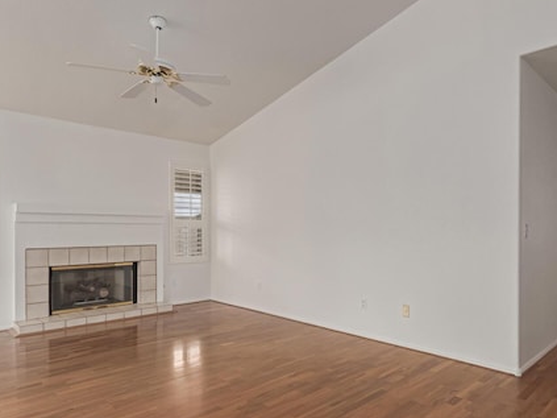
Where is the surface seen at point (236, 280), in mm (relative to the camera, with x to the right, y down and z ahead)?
(-648, 1145, 6665)

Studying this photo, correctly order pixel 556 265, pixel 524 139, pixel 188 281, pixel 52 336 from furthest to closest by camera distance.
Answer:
1. pixel 188 281
2. pixel 52 336
3. pixel 556 265
4. pixel 524 139

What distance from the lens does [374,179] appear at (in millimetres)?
4526

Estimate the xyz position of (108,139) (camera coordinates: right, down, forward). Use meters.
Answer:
(-2.40, -0.99, 6.29)

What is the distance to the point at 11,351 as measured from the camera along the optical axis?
4.50m

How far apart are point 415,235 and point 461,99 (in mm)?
1370

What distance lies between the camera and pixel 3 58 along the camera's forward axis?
446 cm

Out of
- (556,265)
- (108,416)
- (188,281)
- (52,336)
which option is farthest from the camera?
(188,281)

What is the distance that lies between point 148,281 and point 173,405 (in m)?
3.69

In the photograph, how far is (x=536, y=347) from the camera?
11.7 feet

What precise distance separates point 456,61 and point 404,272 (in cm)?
212

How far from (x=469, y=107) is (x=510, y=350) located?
2190 millimetres

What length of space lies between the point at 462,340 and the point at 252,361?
1.98m

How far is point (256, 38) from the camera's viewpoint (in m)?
4.47

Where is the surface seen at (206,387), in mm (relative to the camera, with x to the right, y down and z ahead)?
(-559, 1405, 3276)

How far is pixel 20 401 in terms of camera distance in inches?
125

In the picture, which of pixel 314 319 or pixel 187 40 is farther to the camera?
pixel 314 319

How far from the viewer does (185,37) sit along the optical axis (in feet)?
14.1

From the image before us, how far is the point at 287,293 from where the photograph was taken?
5.67m

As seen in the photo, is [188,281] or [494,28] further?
[188,281]

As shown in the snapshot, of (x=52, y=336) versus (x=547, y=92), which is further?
(x=52, y=336)

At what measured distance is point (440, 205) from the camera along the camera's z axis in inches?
152

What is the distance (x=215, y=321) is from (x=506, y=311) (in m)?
3.66
